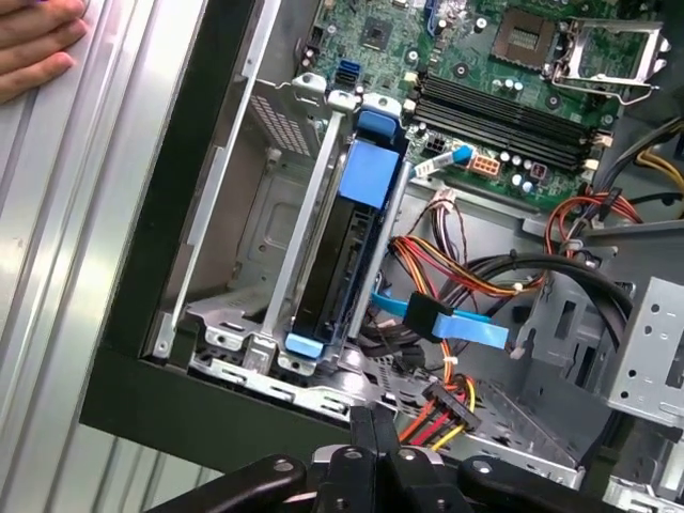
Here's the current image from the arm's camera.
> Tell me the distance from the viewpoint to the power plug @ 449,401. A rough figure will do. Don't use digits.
One hundred seventy-seven millimetres
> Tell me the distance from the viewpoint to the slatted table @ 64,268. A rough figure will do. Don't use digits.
Three hundred sixty-three millimetres
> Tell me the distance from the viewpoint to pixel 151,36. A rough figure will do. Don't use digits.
Three hundred fifty-eight millimetres
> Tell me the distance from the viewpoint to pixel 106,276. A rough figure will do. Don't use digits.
Three hundred sixty-three millimetres
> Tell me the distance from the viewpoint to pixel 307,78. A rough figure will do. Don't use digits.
One hundred ninety-two millimetres
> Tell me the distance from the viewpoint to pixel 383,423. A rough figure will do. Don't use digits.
One hundred thirty-nine millimetres
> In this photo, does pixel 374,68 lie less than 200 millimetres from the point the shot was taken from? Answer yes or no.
No
